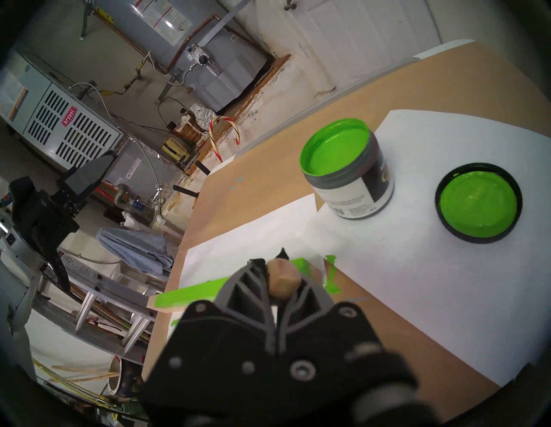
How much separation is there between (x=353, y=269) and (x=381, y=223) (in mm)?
52

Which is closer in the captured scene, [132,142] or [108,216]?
[132,142]

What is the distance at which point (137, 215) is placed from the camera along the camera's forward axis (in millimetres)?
1348

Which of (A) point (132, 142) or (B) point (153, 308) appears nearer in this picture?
(B) point (153, 308)

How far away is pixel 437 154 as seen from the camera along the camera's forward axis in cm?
19.0

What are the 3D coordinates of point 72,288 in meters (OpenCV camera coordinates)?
(-1.237, 0.494, 1.044)

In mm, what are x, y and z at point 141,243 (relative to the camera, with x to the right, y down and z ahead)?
(-697, 186, 1052)

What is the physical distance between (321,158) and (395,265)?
116 millimetres

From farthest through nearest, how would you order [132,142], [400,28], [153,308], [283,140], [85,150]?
[132,142]
[85,150]
[400,28]
[283,140]
[153,308]

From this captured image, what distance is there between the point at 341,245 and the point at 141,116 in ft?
6.723

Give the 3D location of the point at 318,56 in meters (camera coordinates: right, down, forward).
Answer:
(0.310, -1.042, 1.323)

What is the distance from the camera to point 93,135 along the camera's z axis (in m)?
1.004

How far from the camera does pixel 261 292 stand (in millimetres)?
93

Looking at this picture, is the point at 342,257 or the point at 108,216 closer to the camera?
the point at 342,257

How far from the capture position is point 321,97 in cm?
159.0

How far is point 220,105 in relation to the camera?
1535mm

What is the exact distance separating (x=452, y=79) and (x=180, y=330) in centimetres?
37.3

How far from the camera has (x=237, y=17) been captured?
4.455ft

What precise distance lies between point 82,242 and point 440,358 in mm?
1733

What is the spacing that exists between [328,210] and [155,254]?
112.0 centimetres

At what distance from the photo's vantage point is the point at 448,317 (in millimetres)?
122

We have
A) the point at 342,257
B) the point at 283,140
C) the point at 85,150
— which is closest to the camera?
the point at 342,257

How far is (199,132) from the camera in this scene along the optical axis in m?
1.543
